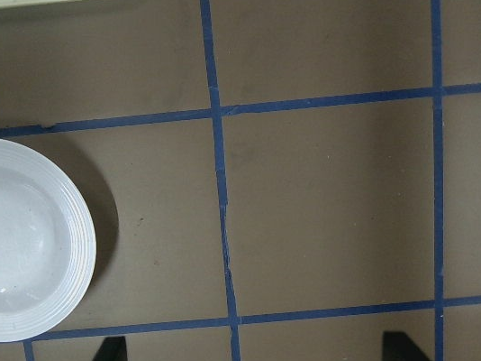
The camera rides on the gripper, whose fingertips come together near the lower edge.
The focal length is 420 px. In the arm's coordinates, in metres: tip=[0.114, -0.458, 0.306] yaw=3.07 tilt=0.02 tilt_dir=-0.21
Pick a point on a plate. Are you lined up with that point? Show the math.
Plate: pixel (13, 245)
Spot straight below the gripper: (237, 218)
Gap right in the picture: about -0.253 m
Gap up in the picture: about -0.025 m
Picture right, in the arm's axes = (cos(yaw), sin(yaw)) = (cos(3.07), sin(3.07)) = (-0.997, 0.072)
Picture up, in the arm's axes = (-sin(yaw), cos(yaw)) = (-0.072, -0.997)
Move = gap right * picture right + gap up * picture up = -0.253 * (-0.997, 0.072) + (-0.025) * (-0.072, -0.997) = (0.254, 0.007) m
Target = tip + move = (0.114, -0.458) + (0.254, 0.007) = (0.368, -0.451) m
Length of the move = sqrt(0.254^2 + 0.007^2) = 0.254 m
Lined up (within 0.02 m)? 0.254 >= 0.02, so no
